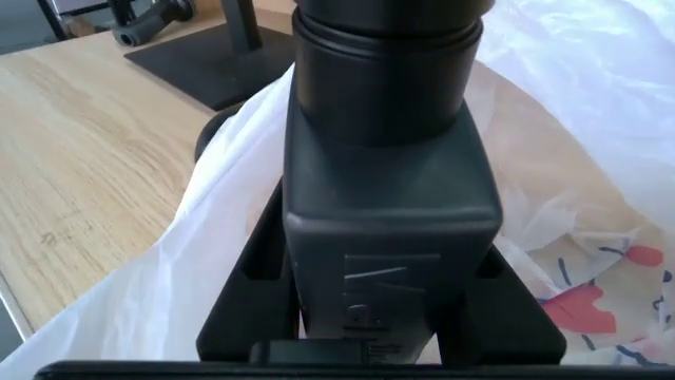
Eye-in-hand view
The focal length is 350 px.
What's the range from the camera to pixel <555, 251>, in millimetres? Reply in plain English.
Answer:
The range from the camera to pixel <555, 251> is 199 millimetres.
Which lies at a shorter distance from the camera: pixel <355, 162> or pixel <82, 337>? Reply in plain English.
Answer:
Comparing pixel <355, 162> with pixel <82, 337>, the nearer to the camera is pixel <355, 162>.
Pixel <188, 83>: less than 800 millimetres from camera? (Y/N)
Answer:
Y
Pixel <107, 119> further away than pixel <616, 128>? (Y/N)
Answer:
Y
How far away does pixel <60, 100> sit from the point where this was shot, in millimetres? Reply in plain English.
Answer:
The z-distance from the camera to pixel <60, 100> is 377 millimetres.
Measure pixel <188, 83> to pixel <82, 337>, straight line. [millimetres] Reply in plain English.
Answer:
In the real scene, pixel <188, 83> and pixel <82, 337> are separated by 298 millimetres, point to point.
